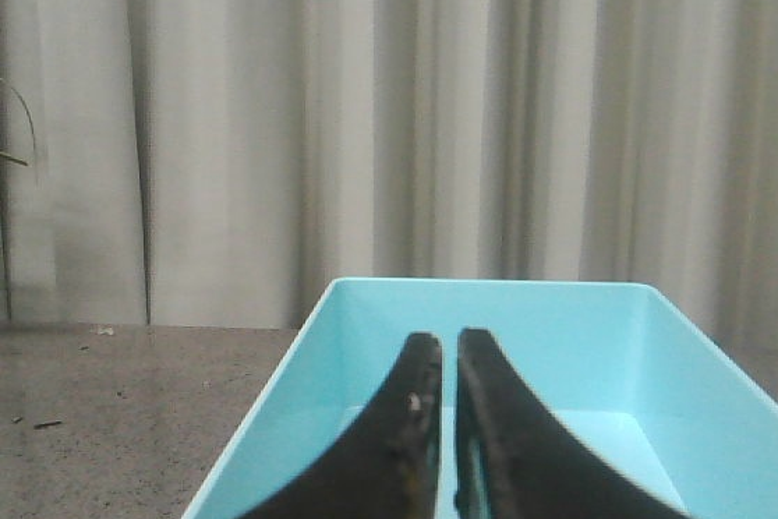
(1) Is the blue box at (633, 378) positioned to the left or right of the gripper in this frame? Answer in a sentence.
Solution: To reach the blue box, the hand has to go right.
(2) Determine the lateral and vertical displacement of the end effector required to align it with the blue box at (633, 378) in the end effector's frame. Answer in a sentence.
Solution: To line the gripper up with the blue box at (633, 378) in its own frame, it should move 14.4 centimeters right and 22.0 centimeters down.
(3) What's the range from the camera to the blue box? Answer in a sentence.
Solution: The scene depth at the blue box is 51.3 centimeters.
